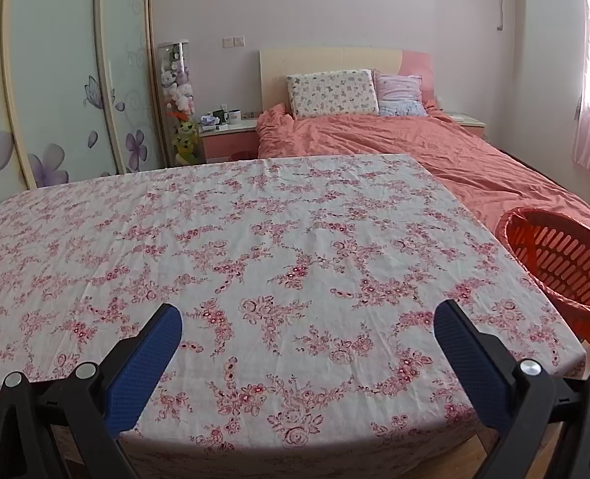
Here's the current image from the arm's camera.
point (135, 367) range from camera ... 7.8 cm
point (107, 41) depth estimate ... 125.0 cm
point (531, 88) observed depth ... 209.0 cm
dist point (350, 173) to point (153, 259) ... 39.2 cm
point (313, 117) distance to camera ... 205.7 cm
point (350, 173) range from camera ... 57.6 cm
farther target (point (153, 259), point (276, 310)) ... point (153, 259)
